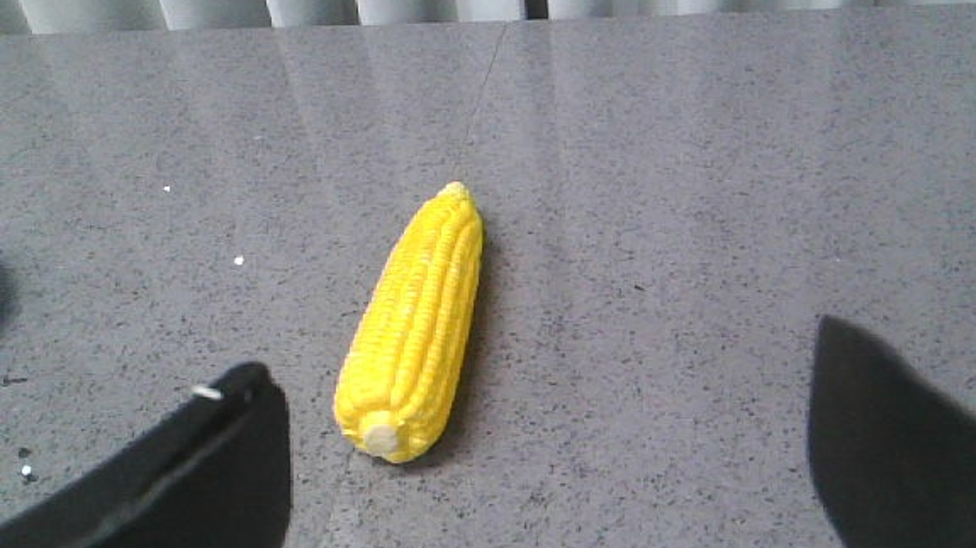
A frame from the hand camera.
Q: What width must the gripper clear to close on the corn? Round it.
A: 5 cm
Q: Give me the range from the camera to the corn. Round it.
A: 36 cm
